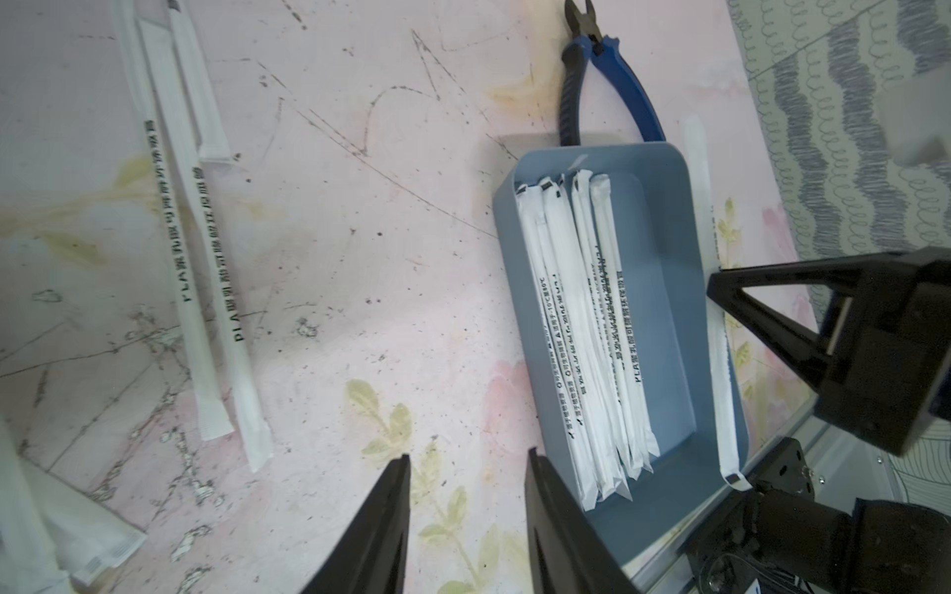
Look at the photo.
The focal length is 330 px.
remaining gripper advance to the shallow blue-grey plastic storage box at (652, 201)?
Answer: 0.255 m
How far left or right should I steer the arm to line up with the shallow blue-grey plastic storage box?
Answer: 0.173 m right
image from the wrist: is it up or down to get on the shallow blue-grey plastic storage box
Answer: up
